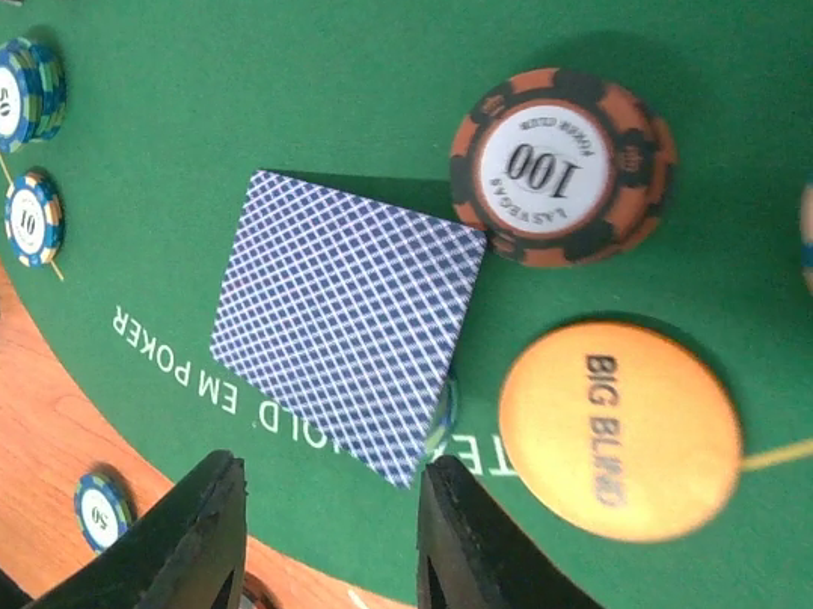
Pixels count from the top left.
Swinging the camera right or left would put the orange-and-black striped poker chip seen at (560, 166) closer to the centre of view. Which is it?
Right.
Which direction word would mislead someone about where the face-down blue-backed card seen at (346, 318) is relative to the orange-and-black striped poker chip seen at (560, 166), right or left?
Right.
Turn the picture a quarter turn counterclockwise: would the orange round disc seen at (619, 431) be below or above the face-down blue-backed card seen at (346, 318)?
Above.
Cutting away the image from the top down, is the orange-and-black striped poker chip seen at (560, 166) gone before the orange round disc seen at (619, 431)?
Yes.
